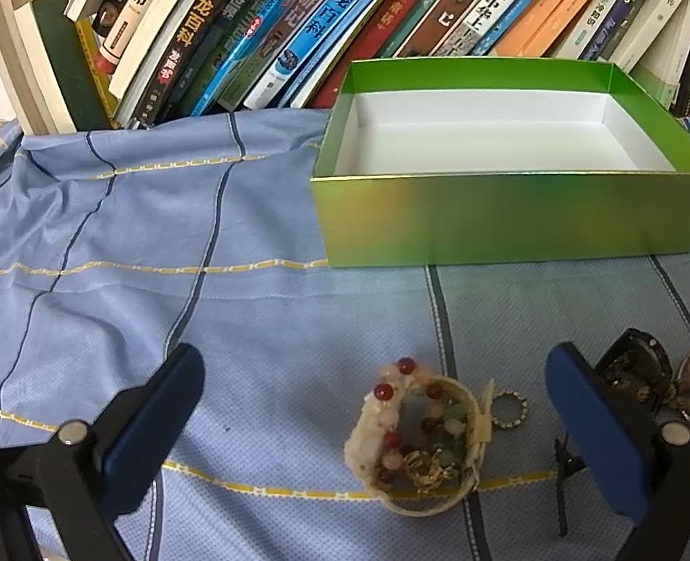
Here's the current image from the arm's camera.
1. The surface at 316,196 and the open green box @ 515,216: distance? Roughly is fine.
The Euclidean distance from the surface at 316,196 to the open green box @ 515,216 measures 119 mm.
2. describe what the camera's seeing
A gripper is over a blue cloth with a small round holder of beaded jewelry, an open box and a row of books behind.
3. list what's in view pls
Books, a green box with a white inside, beaded jewelry in a small round holder, a small beaded ring, some dark items on the right, a blue cloth and two gripper fingers.
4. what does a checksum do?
It helps detect whether data was changed or corrupted in storage or transfer.
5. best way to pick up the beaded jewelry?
Gently, without snagging the beads.
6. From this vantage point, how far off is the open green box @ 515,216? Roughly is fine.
The depth of the open green box @ 515,216 is 231 mm.
